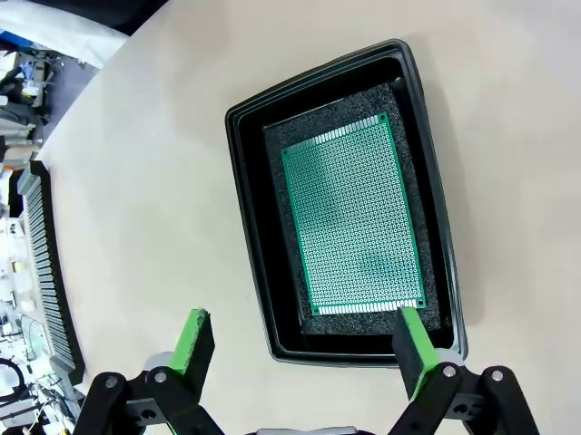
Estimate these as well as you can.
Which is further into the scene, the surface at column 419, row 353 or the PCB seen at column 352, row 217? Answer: the PCB seen at column 352, row 217
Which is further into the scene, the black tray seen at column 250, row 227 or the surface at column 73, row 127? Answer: the surface at column 73, row 127
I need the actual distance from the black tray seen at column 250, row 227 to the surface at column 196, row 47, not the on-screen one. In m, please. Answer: 0.198 m
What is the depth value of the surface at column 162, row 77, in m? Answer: 0.313 m
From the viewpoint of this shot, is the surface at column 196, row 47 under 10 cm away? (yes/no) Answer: no
